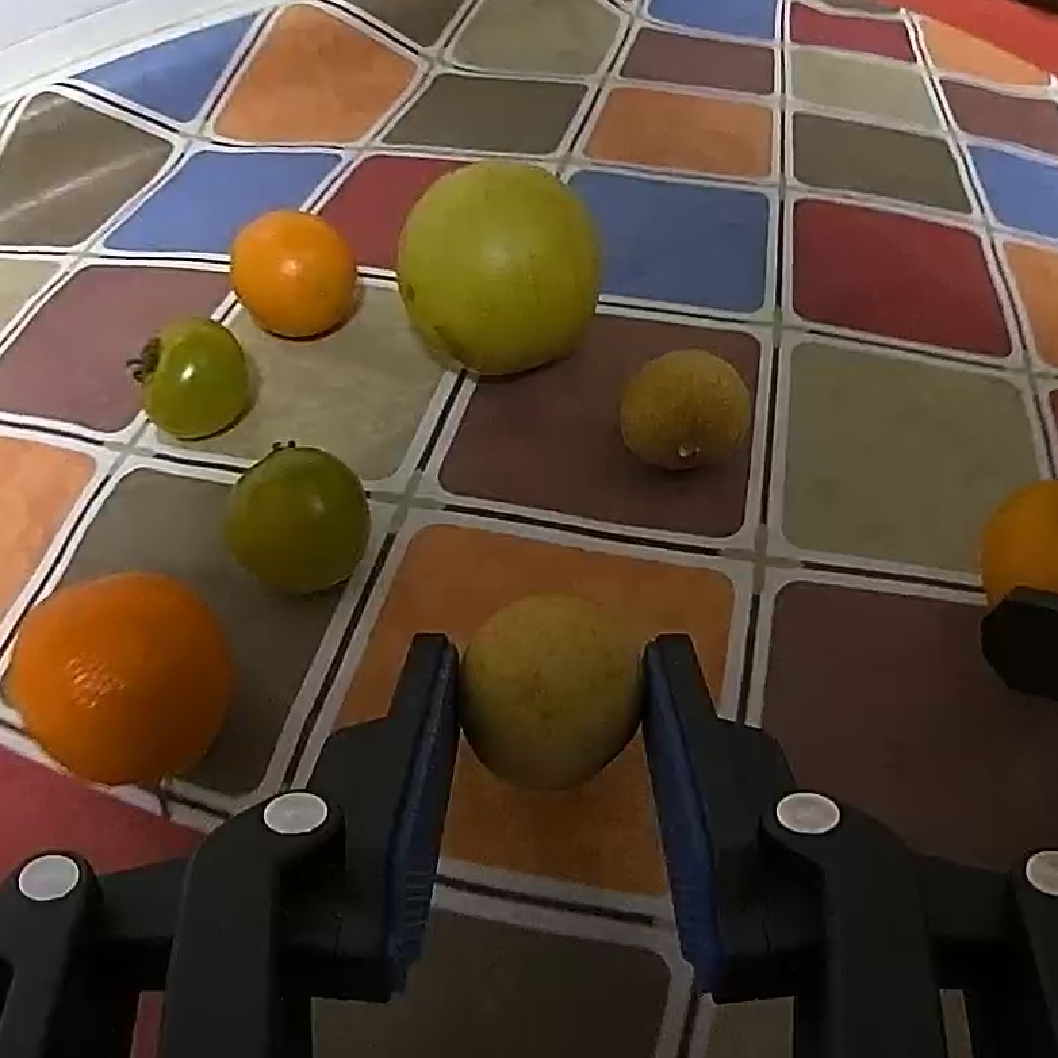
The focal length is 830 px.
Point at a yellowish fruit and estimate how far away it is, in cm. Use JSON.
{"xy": [555, 666], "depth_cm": 10.7}
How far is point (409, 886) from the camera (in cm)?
7.4
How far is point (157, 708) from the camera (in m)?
0.119
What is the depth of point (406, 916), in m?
0.070
